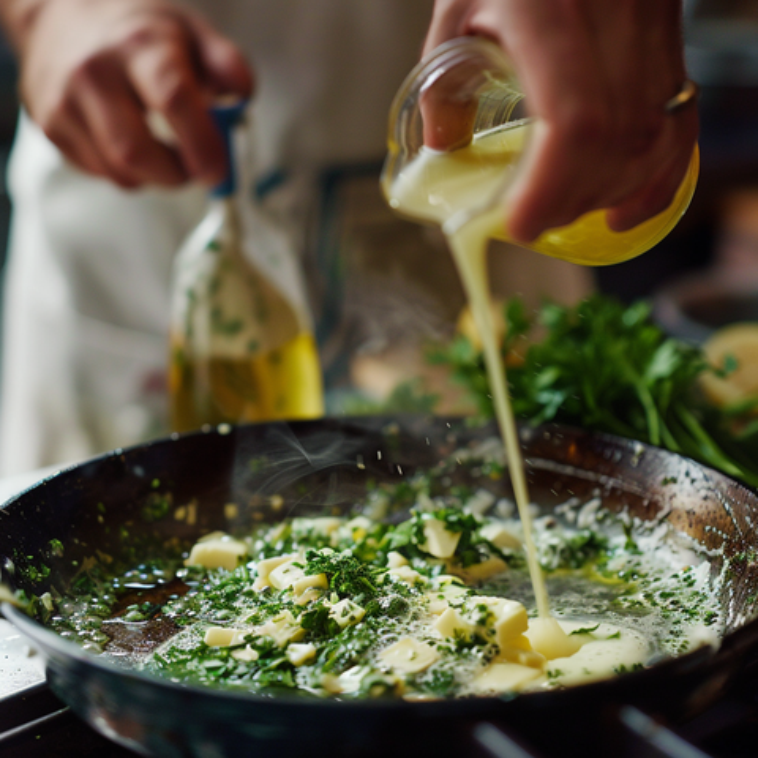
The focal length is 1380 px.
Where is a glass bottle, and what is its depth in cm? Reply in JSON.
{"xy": [239, 318], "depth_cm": 74.2}
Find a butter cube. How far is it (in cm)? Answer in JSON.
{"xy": [409, 656], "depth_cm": 48.5}
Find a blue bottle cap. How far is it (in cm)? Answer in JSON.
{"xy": [226, 130], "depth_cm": 72.5}
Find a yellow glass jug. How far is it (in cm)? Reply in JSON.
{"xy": [485, 153], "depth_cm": 52.1}
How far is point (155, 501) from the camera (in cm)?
59.9
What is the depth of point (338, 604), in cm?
51.5
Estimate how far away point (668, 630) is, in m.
0.521
